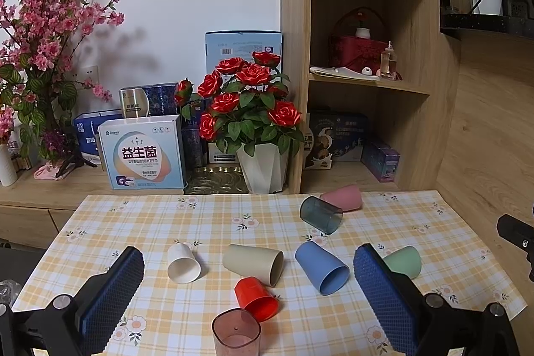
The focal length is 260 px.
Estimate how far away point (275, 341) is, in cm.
36.5
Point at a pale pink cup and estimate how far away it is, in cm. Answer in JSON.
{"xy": [346, 197], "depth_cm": 66.7}
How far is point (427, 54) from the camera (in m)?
0.615
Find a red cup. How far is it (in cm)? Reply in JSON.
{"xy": [252, 294], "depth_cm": 39.2}
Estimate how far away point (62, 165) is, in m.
0.946
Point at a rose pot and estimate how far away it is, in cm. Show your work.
Position in the image: (264, 170)
Edge pixels: (241, 168), (286, 168)
Apparent size = 286 − 241 = 45 px
Actual size ≈ 13.5 cm
Depth = focal length × actual size / apparent size = 260 × 13.5 / 45 = 78.0 cm
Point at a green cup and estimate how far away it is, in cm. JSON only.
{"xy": [405, 260], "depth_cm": 43.0}
